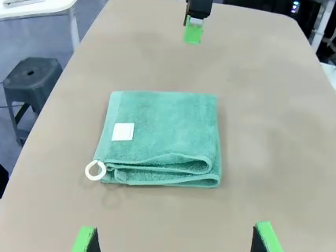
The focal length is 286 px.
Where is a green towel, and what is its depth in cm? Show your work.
Pixel: (160, 138)
Edges: (100, 137), (219, 140)
Size in pixels = sqrt((219 - 100)**2 + (140 - 137)**2) = 119 px
Real size ~ 18.2 cm
Depth = focal length * real size / size in pixels = 286 * 18.2 / 119 = 43.7 cm
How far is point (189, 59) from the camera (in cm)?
59.6
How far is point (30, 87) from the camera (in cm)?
119.3
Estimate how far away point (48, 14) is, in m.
2.547
